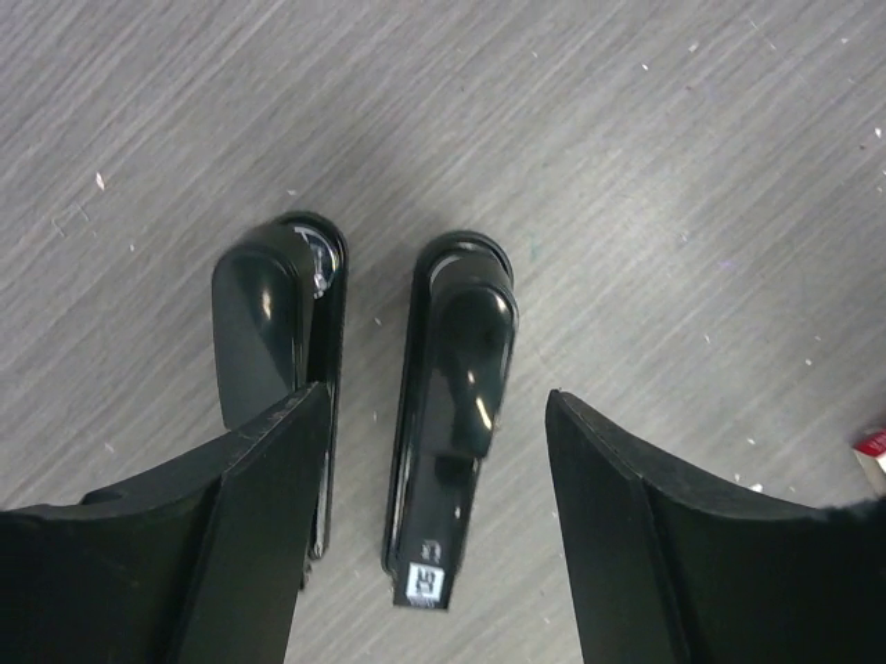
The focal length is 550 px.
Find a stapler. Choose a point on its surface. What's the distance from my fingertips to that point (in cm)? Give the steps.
Where the fingertips would meet: pixel (435, 395), depth ≈ 14.9 cm
Stapler: pixel (463, 310), depth ≈ 16.5 cm
Ahead = object depth - fingertip depth = 16.5 - 14.9 = 1.6 cm
Right of the fingertips ≈ 0.8 cm
Down from the fingertips ≈ -2.4 cm
Total distance = sqrt(ahead^2 + right^2 + down^2) = sqrt(1.6^2 + 0.8^2 + (-2.4)^2) = 3.0 cm
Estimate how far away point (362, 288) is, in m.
0.23
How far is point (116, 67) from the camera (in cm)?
20.7
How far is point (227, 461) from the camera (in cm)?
9.0
